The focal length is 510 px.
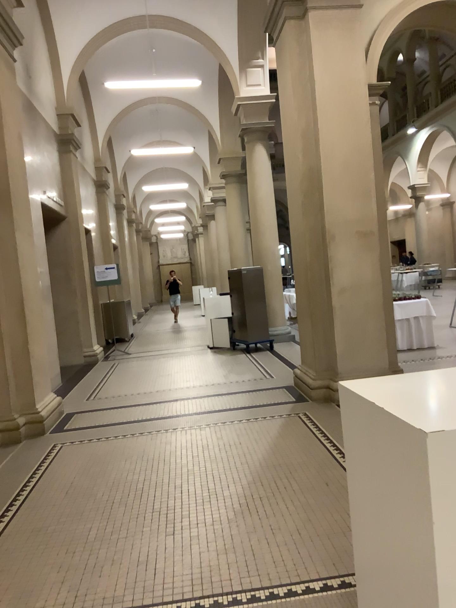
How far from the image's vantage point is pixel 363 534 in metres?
1.63

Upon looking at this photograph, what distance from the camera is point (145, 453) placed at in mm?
4086

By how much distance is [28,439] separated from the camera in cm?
490

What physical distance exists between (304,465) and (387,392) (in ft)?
7.31

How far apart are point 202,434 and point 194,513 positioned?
4.74ft

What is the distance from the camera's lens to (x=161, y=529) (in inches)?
112

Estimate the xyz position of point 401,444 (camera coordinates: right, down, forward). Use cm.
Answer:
(44, 36, 129)

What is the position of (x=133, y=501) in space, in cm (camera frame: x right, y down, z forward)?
(-61, 127, 324)

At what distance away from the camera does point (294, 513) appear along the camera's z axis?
9.51 ft

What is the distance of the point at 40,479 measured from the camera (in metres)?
3.77

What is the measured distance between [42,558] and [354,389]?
2.03 meters

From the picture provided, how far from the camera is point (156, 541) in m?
2.72

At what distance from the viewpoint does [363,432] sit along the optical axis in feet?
5.05

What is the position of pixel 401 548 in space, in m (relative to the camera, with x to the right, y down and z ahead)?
(0.46, 0.65, 1.35)

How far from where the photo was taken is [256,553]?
8.30ft
